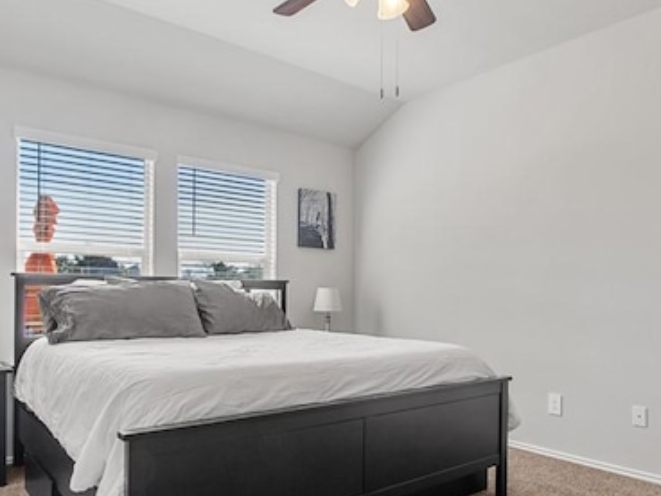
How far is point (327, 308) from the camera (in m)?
4.645
